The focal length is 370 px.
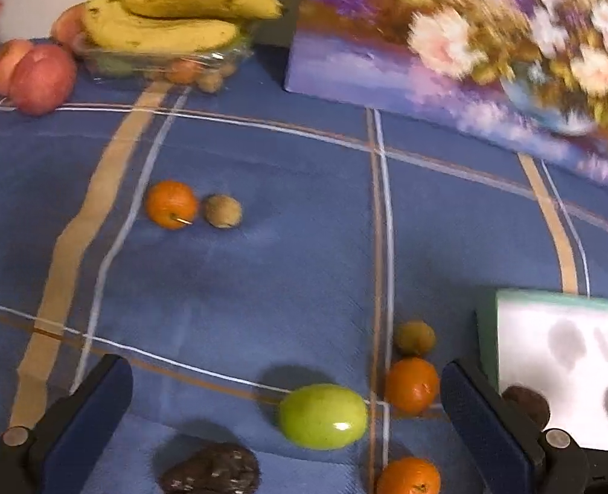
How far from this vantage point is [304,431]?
0.599 ft

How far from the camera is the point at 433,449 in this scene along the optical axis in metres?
0.212

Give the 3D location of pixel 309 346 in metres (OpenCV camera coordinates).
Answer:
(0.004, 0.065, 0.235)

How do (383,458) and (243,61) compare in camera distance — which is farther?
(243,61)

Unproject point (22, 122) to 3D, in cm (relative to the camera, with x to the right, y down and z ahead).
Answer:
(-29.2, -13.2, 29.0)

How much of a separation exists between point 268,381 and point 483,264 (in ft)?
0.665

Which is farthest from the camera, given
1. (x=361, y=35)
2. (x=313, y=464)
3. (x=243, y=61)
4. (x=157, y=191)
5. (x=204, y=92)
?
(x=243, y=61)

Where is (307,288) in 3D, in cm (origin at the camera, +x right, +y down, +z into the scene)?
(0.3, 2.9, 25.5)

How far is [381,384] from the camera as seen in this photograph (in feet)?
0.756

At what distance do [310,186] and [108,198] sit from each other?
164mm

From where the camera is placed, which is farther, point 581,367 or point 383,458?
point 581,367

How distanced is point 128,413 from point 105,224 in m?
0.139

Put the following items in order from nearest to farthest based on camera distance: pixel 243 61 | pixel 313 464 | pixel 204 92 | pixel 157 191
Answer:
pixel 313 464, pixel 157 191, pixel 204 92, pixel 243 61

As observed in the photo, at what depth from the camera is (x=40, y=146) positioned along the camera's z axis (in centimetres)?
27.7

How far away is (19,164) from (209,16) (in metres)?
0.234

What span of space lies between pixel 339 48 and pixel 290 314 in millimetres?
261

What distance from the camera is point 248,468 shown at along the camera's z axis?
0.169 meters

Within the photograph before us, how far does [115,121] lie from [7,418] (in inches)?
10.80

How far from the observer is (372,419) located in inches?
8.56

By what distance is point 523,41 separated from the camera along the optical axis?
0.299 metres

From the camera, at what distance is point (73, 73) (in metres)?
0.299

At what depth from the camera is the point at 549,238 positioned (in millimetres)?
324

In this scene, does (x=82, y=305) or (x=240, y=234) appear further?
(x=240, y=234)
